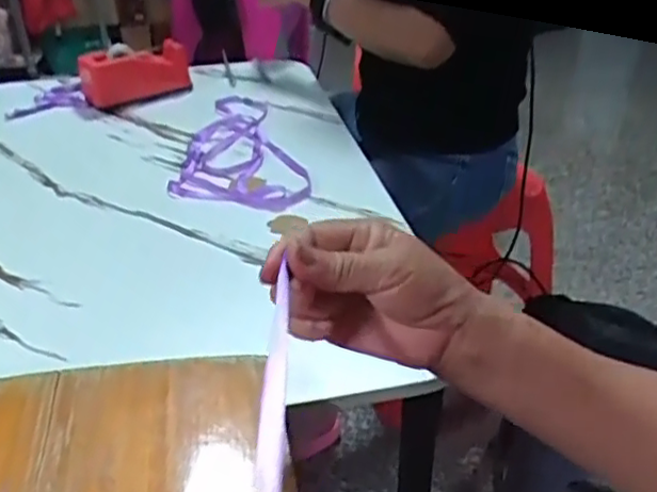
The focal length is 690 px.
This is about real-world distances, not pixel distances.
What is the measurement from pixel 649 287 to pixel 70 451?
5.971 feet

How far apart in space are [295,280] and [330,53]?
88.3 cm

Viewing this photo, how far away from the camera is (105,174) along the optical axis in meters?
0.822

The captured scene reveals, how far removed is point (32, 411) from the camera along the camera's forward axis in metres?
0.430

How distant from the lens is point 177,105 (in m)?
0.997

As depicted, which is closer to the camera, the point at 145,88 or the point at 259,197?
the point at 259,197

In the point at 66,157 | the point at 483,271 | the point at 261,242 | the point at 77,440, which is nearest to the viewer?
the point at 77,440

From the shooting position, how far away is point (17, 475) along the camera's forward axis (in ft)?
1.283

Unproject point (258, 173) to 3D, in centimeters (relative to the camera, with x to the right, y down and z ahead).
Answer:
(-8.2, -8.6, 81.4)

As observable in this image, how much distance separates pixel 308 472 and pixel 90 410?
0.955 metres

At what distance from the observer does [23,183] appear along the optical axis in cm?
82.1

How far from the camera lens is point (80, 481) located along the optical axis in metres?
0.387

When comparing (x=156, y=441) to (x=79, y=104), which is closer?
(x=156, y=441)

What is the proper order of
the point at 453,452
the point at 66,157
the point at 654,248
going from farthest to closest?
the point at 654,248, the point at 453,452, the point at 66,157

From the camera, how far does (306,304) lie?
370mm

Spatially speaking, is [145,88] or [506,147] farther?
[506,147]

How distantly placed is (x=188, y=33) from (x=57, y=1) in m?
0.497

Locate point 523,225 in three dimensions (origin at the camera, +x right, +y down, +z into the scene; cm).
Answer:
(37.2, -4.0, 132.3)

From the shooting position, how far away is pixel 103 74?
0.986 meters

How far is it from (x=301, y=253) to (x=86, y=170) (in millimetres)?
550

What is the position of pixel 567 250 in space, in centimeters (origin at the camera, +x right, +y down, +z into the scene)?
(74.5, 1.5, 215.1)

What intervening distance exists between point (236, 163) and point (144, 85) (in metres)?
0.268

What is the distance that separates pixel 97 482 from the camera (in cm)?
38.9
